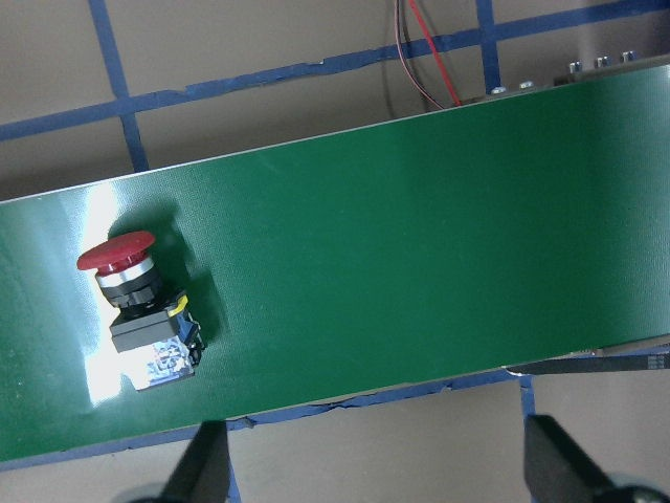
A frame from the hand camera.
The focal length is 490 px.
* **point (376, 318) camera depth:** 277 millimeters.
* **viewer distance to point (6, 326):** 275 millimeters.
* **real distance point (631, 163) to point (453, 220):** 99 millimeters.
* **distance from camera to point (453, 220):** 266 millimeters.
